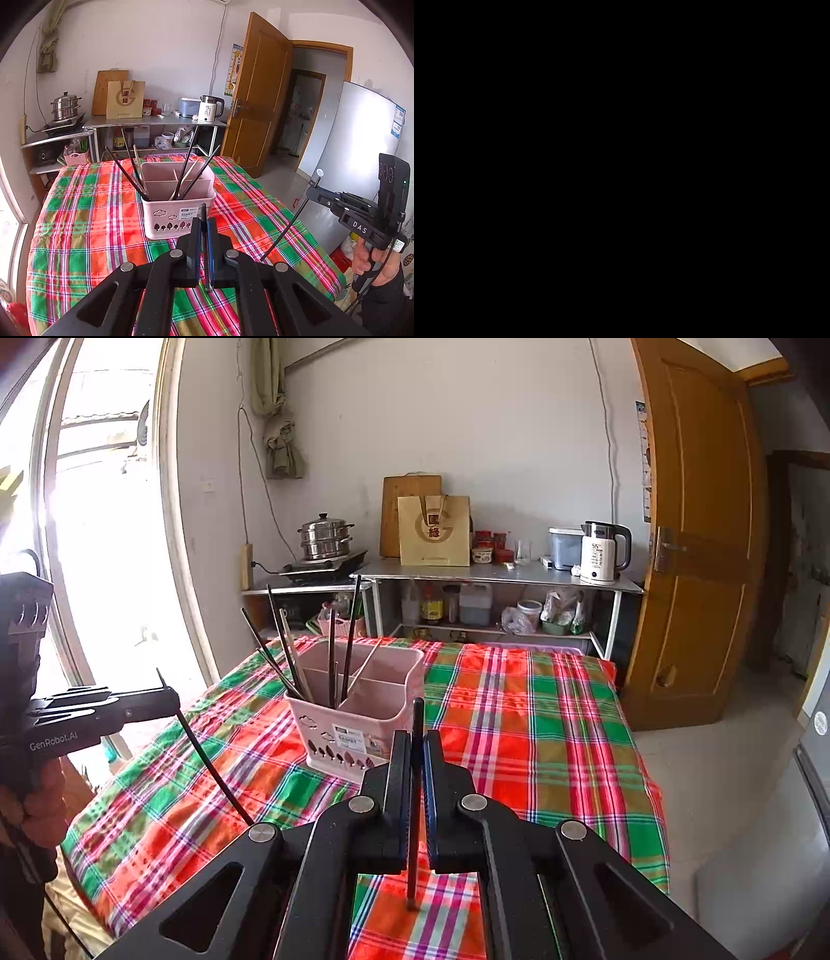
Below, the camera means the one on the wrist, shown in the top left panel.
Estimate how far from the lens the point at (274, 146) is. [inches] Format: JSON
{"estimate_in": 126.8}
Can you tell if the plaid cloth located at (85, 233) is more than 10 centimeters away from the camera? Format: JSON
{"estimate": true}
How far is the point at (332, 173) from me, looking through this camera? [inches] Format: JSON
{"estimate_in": 31.0}
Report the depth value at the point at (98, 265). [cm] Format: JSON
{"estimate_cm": 23.0}
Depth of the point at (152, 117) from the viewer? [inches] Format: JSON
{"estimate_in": 48.9}
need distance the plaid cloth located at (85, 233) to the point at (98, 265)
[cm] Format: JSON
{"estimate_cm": 9.4}
